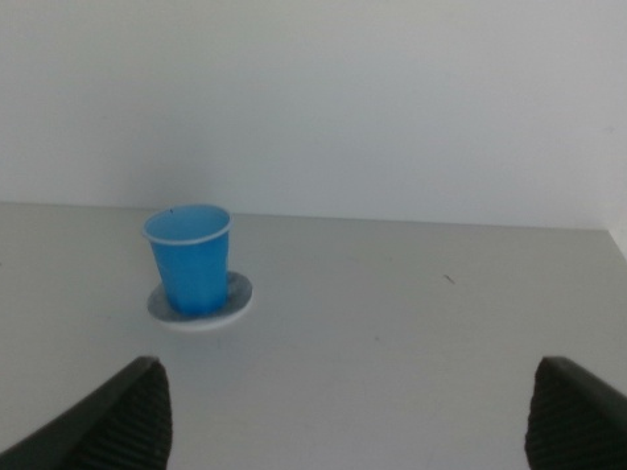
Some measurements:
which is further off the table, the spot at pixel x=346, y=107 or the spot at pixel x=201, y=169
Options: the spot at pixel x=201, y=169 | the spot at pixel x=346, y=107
the spot at pixel x=346, y=107
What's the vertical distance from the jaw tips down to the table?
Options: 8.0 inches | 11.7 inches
8.0 inches
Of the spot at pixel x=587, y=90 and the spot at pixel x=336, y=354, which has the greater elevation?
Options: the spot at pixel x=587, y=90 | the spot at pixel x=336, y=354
the spot at pixel x=587, y=90
